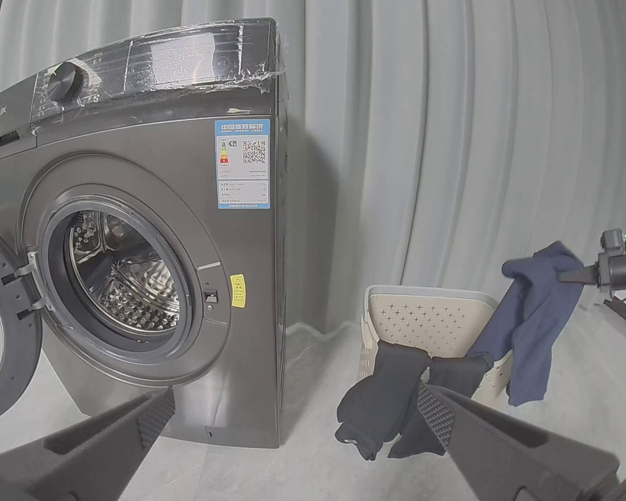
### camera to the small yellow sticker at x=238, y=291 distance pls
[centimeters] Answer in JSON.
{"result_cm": 35.9}

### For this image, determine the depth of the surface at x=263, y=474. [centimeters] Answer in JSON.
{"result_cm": 47.8}

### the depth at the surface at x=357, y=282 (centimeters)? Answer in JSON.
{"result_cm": 98.4}

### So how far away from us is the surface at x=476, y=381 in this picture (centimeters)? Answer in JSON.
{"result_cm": 42.2}

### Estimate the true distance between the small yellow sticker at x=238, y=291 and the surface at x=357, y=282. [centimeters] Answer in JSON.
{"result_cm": 68.6}

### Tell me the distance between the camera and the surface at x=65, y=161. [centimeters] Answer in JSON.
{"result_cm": 27.5}

